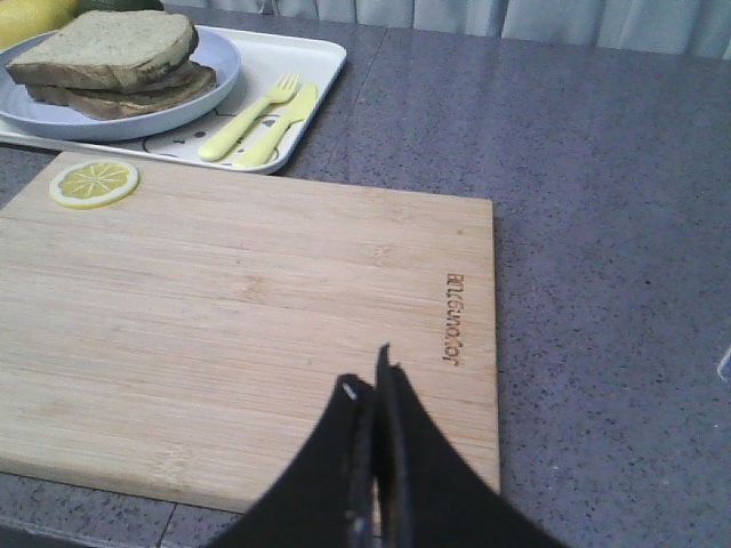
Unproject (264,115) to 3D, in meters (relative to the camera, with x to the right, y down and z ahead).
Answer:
(-0.089, -0.133, 0.518)

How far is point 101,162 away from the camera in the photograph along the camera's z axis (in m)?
0.422

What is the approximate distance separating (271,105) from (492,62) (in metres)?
0.267

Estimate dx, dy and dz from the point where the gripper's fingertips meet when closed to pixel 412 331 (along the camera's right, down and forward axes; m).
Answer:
(0.025, 0.007, 0.195)

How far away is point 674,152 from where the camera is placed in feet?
1.643

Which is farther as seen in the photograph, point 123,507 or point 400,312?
point 400,312

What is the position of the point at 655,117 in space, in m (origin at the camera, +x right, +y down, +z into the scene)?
(0.284, -0.139, 0.550)

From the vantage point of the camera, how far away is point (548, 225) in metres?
0.414

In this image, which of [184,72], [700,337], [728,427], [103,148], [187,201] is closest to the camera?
[728,427]

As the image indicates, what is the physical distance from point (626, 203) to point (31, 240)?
0.423 metres

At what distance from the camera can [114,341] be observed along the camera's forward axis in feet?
0.991

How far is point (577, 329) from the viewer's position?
33.9 centimetres

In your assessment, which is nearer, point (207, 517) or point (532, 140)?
point (207, 517)

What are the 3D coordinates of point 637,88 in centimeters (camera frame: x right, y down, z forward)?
(29.0, -18.1, 59.6)

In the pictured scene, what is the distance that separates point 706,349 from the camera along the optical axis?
33.2 cm

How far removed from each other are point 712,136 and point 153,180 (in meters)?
0.492

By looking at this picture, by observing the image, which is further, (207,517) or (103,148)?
(103,148)

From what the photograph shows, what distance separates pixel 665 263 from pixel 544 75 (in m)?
0.302

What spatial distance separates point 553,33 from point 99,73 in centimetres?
51.0

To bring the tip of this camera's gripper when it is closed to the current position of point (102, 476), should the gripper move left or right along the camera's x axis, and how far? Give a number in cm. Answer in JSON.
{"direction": "left", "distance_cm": 11.8}

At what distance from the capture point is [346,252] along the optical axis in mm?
360

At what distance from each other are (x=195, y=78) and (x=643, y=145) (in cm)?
40.7

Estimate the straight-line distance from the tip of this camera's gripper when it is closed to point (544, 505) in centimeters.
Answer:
18.2

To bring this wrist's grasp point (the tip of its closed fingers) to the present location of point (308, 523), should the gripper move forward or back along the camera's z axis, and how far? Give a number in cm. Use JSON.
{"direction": "back", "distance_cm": 5.1}

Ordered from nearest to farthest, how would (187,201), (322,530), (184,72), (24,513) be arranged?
(322,530) → (24,513) → (187,201) → (184,72)

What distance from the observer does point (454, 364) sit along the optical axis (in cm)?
29.5

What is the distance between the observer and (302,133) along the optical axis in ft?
1.590
